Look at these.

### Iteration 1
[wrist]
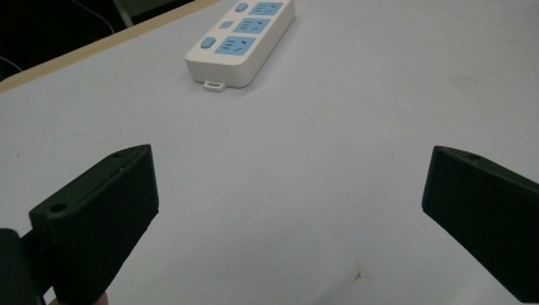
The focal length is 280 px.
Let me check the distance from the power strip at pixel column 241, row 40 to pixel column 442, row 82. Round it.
0.20 meters

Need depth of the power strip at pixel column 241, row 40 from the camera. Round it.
0.28 meters

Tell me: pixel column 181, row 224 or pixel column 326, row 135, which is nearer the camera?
pixel column 181, row 224

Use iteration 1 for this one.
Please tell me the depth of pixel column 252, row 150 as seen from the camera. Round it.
0.23 meters


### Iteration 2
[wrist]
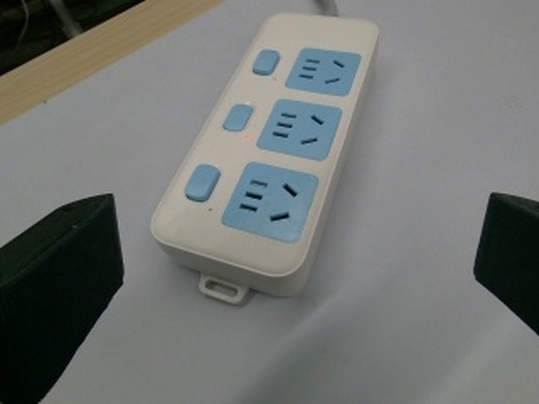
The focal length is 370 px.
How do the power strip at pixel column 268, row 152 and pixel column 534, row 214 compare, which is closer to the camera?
pixel column 534, row 214

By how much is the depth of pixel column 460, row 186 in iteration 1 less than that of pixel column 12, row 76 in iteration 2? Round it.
0.24 meters


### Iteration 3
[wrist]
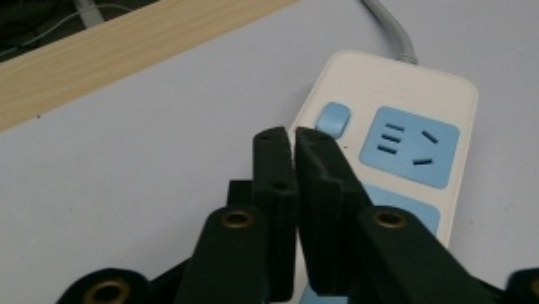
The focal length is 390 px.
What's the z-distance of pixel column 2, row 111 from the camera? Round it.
0.25 meters

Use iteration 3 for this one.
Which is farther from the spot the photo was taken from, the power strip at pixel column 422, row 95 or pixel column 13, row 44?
pixel column 13, row 44


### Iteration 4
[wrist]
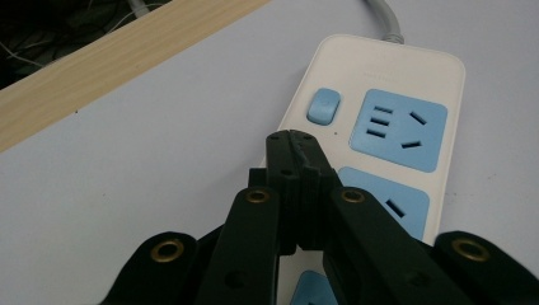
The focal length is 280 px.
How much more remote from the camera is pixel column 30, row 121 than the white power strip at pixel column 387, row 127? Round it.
0.10 meters

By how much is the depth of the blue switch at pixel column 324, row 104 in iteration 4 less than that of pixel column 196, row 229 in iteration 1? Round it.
0.06 meters


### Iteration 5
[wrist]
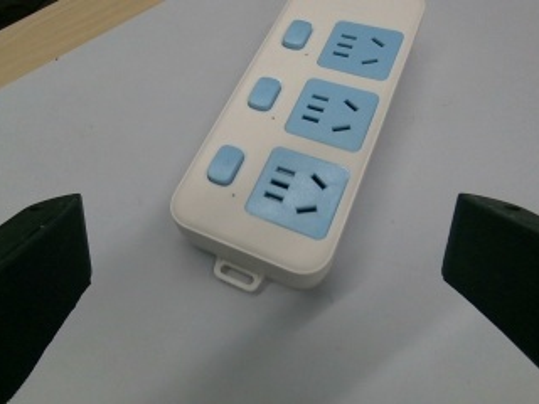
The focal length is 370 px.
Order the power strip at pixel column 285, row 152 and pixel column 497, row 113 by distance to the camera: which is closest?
the power strip at pixel column 285, row 152


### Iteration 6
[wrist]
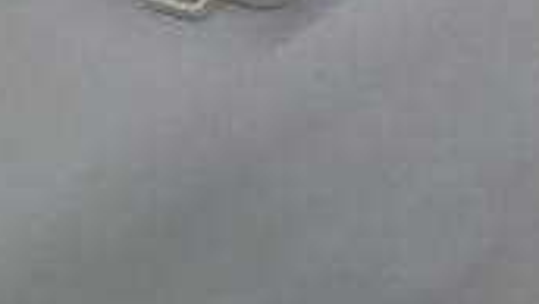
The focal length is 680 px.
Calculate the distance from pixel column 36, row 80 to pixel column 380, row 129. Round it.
0.10 meters

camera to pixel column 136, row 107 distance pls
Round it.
0.19 meters

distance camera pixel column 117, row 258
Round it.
0.17 meters

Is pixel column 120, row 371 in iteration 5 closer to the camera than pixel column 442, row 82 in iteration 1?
yes

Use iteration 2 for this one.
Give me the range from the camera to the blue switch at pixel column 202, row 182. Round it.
0.17 meters

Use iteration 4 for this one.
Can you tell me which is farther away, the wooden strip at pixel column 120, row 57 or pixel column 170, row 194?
the wooden strip at pixel column 120, row 57

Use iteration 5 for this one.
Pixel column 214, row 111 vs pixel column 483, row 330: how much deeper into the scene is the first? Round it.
0.06 meters

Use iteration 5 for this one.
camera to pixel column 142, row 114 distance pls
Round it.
0.21 meters

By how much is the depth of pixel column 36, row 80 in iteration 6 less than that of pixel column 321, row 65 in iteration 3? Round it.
0.03 meters

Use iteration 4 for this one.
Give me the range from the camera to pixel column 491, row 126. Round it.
0.14 meters

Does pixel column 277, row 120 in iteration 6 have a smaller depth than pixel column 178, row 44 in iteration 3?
yes

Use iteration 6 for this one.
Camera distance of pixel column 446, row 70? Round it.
0.19 meters

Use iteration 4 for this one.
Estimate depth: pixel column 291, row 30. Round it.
0.20 meters

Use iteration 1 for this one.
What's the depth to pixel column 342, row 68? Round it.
0.28 meters

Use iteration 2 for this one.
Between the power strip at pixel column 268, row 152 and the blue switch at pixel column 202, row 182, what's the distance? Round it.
0.03 meters

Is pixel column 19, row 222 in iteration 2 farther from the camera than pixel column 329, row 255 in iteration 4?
yes

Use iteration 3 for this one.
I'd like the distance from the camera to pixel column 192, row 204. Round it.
0.18 meters

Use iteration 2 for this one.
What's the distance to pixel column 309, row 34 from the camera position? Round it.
0.22 meters

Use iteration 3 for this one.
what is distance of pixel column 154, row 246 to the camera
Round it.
0.17 meters

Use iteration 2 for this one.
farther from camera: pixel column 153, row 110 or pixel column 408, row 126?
pixel column 153, row 110

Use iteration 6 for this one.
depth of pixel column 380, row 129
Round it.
0.18 meters

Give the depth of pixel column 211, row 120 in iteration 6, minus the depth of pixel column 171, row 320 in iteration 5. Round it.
0.03 meters

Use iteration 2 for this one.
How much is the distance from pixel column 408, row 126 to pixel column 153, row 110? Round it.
0.16 meters

